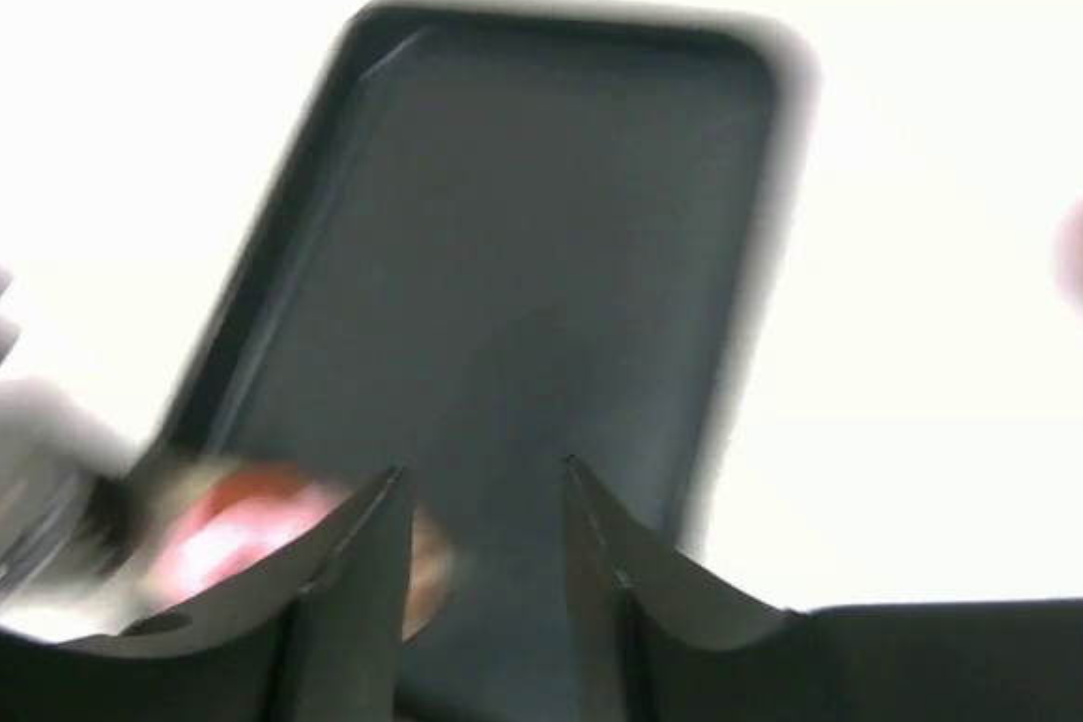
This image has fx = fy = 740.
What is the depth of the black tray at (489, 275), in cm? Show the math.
Actual size ≈ 23.1 cm
Opposite edges: (248, 250), (702, 433)
Apparent size = sqrt((702 - 248)^2 + (433 - 250)^2) = 489 px
Distance from the camera = focal length * actual size / apparent size = 740 * 23.1 / 489 = 35.0 cm
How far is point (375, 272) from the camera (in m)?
0.364
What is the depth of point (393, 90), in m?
0.397
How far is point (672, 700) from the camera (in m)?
0.072
